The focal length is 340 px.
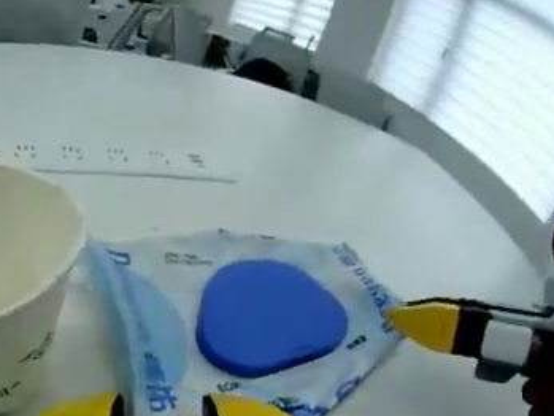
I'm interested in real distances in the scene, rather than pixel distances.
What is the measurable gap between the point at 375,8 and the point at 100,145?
324.0 centimetres

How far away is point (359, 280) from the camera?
0.257 meters

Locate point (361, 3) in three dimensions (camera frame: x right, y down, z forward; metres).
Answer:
(0.968, -1.963, 2.810)

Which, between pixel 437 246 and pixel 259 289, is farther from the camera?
pixel 437 246

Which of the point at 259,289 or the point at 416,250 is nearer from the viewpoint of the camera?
the point at 259,289

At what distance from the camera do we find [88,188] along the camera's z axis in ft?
0.760

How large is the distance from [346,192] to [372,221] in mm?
59

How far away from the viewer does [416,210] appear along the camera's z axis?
0.557 m

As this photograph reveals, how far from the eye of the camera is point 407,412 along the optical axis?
0.630 feet

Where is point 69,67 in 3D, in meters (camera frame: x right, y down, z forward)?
(-0.343, -0.260, 0.472)

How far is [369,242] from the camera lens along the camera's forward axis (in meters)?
0.364

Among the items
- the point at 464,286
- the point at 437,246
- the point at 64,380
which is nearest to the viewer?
the point at 64,380

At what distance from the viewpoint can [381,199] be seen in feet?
1.655

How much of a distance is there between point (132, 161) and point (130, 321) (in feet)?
0.629

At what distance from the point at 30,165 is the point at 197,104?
330 mm

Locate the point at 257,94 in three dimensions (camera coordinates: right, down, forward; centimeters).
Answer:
(-3.3, -26.2, 75.3)

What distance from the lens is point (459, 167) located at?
2190 millimetres

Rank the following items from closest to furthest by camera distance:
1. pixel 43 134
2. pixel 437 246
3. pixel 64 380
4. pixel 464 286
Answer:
1. pixel 64 380
2. pixel 43 134
3. pixel 464 286
4. pixel 437 246

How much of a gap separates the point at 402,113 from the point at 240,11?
2.927 metres

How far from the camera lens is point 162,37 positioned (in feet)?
5.019

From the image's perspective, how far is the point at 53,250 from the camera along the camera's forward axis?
3.74 inches

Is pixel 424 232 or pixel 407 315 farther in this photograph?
pixel 424 232

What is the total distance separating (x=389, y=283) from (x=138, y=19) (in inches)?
64.38
